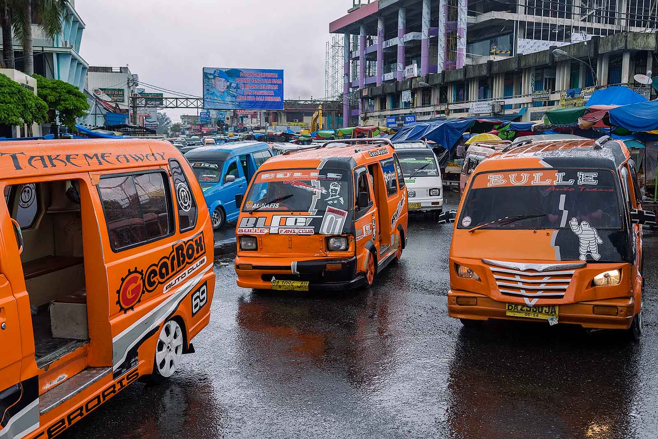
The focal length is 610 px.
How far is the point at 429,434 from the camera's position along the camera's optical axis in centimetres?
450

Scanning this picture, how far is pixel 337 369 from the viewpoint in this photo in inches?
230

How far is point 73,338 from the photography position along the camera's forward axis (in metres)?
4.62

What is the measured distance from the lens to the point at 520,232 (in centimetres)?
645

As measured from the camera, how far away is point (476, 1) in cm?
6319

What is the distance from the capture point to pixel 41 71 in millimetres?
42844

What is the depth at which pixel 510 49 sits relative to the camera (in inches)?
2554

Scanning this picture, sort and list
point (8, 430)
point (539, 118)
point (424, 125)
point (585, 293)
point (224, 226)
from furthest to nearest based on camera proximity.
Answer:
point (539, 118) → point (424, 125) → point (224, 226) → point (585, 293) → point (8, 430)

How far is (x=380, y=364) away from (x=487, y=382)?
3.45 feet

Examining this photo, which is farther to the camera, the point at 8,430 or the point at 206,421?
the point at 206,421

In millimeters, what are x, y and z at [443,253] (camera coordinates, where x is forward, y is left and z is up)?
(11922, -2248, -672)

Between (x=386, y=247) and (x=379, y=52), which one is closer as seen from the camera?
(x=386, y=247)

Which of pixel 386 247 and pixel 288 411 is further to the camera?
pixel 386 247

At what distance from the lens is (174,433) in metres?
4.54

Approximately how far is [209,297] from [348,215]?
2862 millimetres

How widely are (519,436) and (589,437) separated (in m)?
0.51

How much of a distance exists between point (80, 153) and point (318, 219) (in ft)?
14.2

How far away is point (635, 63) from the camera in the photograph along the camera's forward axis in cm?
3891

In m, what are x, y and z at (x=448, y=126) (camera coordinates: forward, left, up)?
(28.09, -5.56, 4.31)

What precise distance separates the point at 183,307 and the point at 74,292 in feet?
3.01

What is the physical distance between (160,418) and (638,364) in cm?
439

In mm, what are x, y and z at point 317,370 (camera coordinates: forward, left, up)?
(5809, 112, -1452)

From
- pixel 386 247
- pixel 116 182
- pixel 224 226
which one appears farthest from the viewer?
pixel 224 226
